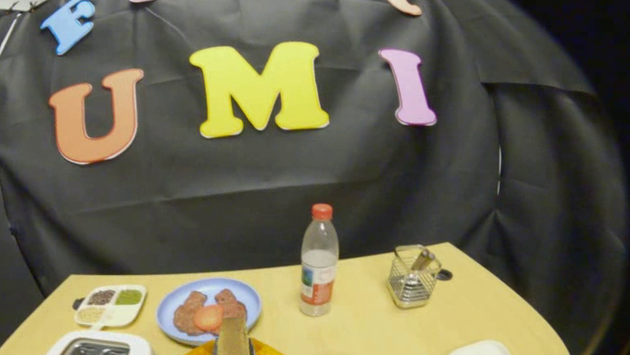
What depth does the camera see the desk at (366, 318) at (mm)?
415 mm.
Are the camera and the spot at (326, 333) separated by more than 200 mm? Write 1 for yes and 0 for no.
1
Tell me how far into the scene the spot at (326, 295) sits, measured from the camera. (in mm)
413 mm.
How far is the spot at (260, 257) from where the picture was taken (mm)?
727 mm.
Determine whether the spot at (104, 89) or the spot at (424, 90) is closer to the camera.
The spot at (104, 89).
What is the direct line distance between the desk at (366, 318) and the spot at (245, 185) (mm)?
489 mm.
